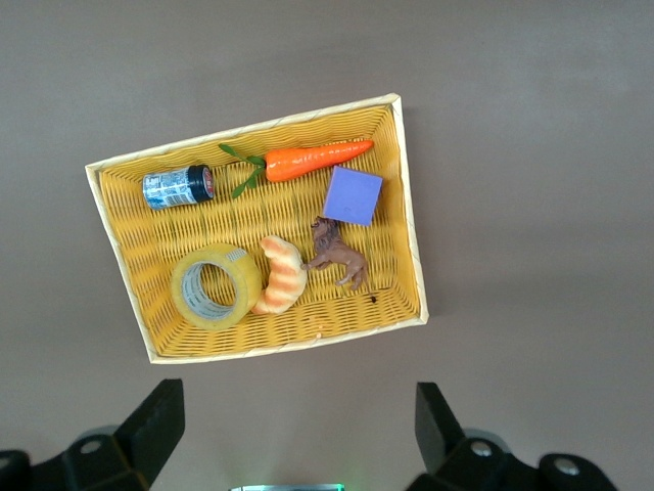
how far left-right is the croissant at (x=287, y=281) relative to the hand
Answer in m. left by 0.042
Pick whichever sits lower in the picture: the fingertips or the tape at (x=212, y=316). the fingertips
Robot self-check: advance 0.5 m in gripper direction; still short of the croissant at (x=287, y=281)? nope
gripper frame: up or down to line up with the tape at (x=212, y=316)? down
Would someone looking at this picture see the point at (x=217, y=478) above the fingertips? nope
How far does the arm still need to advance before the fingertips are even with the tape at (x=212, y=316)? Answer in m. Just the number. 0.368
